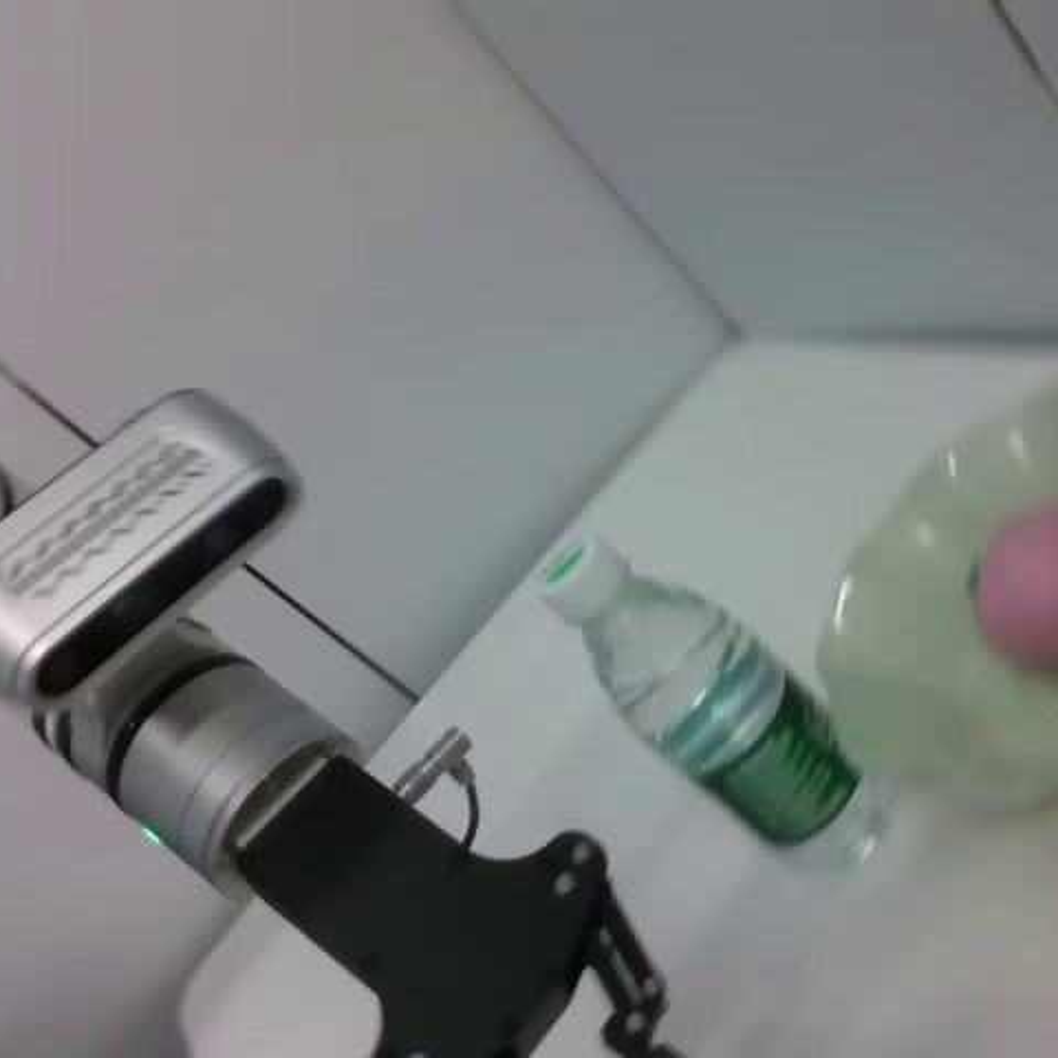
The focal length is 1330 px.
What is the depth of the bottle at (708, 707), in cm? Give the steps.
Real span ~ 5.8 cm
Opposite edges: (666, 758), (764, 642)
Apparent span = sqrt((764 - 666)**2 + (758 - 642)**2) = 152 px
Depth = focal length * real span / apparent span = 1330 * 5.8 / 152 = 50.8 cm
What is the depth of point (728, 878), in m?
0.58
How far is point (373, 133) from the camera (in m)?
0.85
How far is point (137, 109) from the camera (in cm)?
79.0
